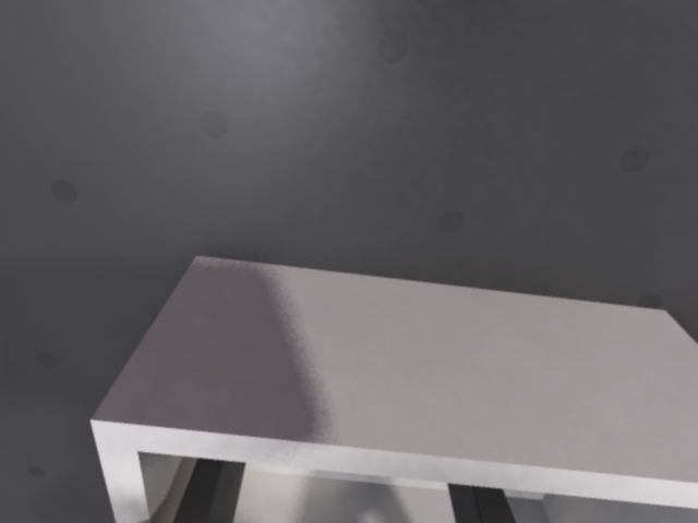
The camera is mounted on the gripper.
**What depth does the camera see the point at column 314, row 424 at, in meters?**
approximately 0.088 meters

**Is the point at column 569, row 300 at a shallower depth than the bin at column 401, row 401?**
no

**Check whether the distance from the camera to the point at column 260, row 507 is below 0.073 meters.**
no

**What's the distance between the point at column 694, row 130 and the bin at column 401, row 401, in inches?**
approximately 3.9 inches

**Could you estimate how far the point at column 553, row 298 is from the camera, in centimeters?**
approximately 13.9 centimeters

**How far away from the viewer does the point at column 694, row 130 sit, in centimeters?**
approximately 11.3 centimeters

